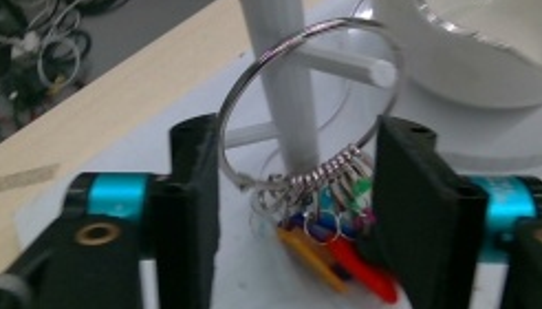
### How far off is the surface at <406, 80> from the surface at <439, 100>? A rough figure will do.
~2cm

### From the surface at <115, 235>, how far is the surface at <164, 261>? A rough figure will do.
~1cm

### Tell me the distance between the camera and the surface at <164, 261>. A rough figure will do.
~7cm

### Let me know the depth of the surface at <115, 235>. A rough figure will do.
~7cm

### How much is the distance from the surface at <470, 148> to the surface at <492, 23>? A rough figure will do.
~9cm

